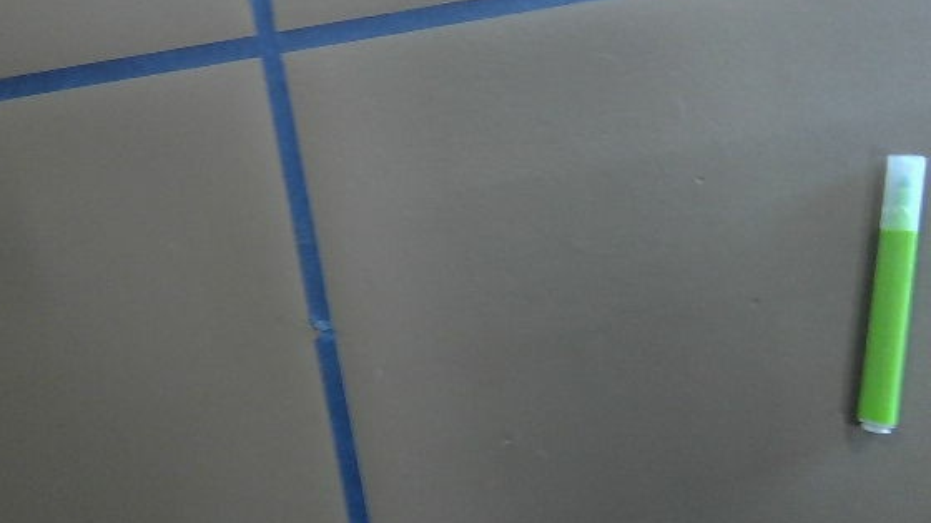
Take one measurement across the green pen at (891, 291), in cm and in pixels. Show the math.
Real span: about 13.5 cm
Edges: (875, 432), (907, 156)
Span in pixels = sqrt((907 - 875)^2 + (432 - 156)^2) = 278 px
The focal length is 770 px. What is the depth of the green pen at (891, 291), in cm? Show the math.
Distance from the camera = focal length * real span / span in pixels = 770 * 13.5 / 278 = 37.4 cm
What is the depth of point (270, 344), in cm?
36.4
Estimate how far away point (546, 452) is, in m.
0.372
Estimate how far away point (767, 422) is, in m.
0.376
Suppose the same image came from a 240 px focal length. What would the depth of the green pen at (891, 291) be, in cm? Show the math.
Distance from the camera = focal length * real span / span in pixels = 240 * 13.5 / 278 = 11.7 cm
